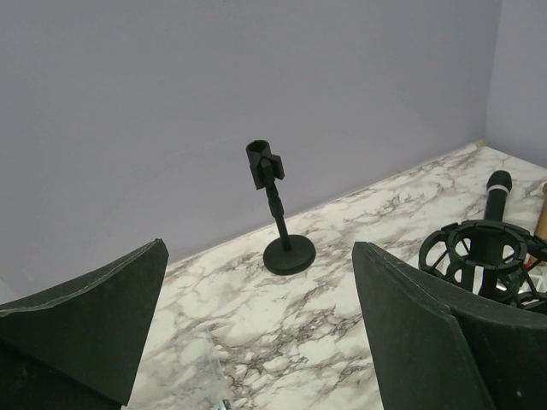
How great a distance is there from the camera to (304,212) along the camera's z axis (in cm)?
81.8

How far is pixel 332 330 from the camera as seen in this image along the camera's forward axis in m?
0.533

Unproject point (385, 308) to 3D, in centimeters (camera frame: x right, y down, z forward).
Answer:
(3.5, 3.2, 10.6)

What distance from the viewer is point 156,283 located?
0.140 meters

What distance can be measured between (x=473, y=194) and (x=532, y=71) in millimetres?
308

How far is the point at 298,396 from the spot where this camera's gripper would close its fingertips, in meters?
0.394

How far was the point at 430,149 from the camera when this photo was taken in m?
0.879

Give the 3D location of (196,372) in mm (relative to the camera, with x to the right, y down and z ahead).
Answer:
(-126, 258, 524)

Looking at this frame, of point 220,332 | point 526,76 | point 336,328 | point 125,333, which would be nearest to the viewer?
point 125,333

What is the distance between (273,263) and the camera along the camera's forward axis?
0.671 metres

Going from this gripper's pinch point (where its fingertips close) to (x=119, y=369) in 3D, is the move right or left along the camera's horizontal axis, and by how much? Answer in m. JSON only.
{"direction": "left", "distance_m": 0.044}

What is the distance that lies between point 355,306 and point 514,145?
0.641 metres

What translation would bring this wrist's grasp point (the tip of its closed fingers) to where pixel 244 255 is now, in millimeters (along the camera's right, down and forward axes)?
(-61, 83, 585)

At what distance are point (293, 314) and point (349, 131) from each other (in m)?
0.432

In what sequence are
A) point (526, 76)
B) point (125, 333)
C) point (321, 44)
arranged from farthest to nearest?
point (526, 76), point (321, 44), point (125, 333)

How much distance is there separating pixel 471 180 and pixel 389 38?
372 mm

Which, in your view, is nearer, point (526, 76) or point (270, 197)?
point (270, 197)

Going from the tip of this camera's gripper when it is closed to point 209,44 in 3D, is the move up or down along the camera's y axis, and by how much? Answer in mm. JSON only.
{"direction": "up", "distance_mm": 310}

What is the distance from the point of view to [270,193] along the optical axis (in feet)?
1.986

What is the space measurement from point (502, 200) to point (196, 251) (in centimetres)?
65.4

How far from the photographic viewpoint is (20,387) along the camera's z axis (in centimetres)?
6.7

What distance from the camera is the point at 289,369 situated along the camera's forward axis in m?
0.496

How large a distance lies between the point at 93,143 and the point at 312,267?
1.533ft

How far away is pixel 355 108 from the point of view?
74.5 cm

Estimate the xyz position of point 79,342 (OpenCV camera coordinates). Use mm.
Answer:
(-51, 35, 85)

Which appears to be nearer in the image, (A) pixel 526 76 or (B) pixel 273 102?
(B) pixel 273 102

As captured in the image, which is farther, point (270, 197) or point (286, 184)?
point (286, 184)
